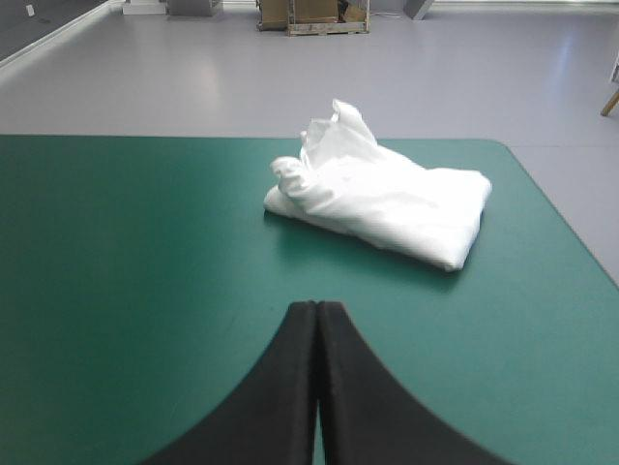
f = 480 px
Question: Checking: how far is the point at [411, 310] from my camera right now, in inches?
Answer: 17.0

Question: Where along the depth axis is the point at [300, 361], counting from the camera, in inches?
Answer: 3.5

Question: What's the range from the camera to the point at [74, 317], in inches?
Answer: 16.5

